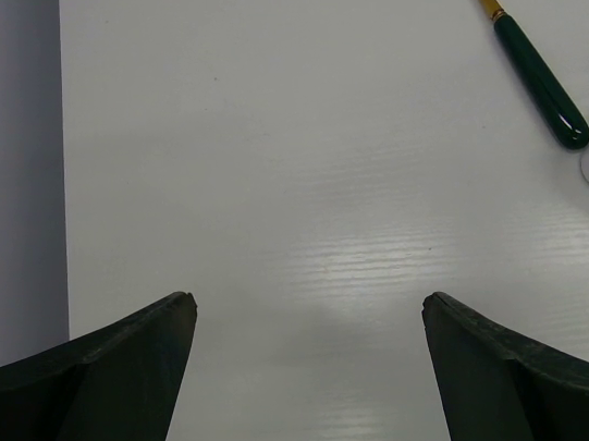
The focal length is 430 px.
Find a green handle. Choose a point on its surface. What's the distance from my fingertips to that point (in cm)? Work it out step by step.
Where the fingertips would meet: pixel (306, 299), depth ≈ 14.9 cm
Green handle: pixel (567, 124), depth ≈ 21.8 cm
Ahead = object depth - fingertip depth = 21.8 - 14.9 = 6.9 cm
Right of the fingertips ≈ 13.2 cm
Down from the fingertips ≈ -8.3 cm
Straight-line distance = √(ahead² + right² + down²) = √(6.9² + 13.2² + (-8.3)²) = 17.1 cm
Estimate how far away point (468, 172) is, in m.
0.234
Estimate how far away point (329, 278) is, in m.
0.246
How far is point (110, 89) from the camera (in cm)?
28.8
